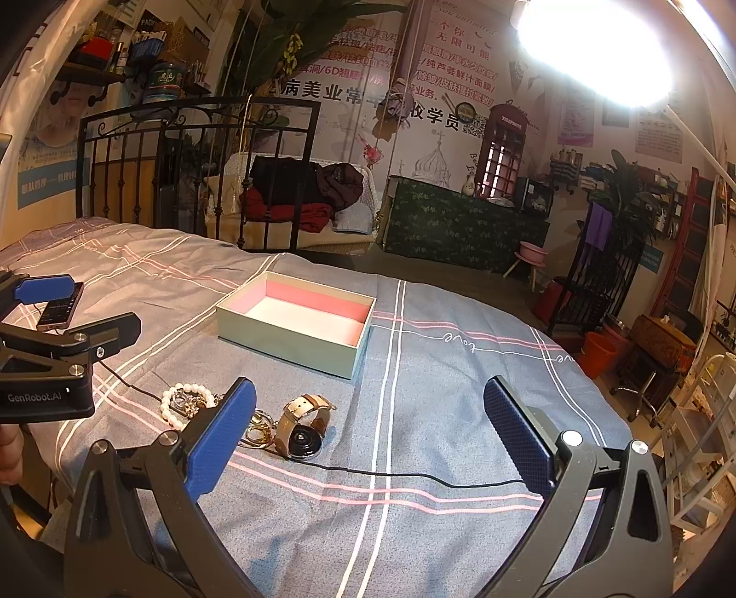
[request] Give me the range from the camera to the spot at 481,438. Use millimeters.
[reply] Maybe 272 mm.
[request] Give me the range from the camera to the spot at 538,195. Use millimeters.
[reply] Maybe 2726 mm.
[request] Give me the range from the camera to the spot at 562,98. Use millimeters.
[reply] Maybe 2242 mm.
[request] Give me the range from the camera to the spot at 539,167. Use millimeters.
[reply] Maybe 2836 mm.
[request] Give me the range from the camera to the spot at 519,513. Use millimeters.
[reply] Maybe 176 mm.
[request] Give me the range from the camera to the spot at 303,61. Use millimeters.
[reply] Maybe 1849 mm.
